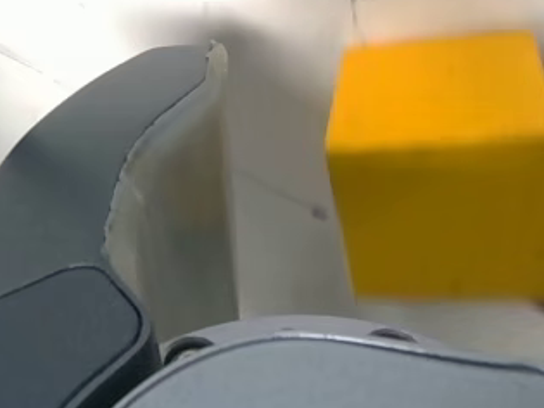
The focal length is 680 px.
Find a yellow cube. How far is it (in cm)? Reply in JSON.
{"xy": [444, 139], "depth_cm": 11.7}
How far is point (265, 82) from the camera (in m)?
0.166
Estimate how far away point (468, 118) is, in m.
0.120
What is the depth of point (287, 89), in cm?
16.5
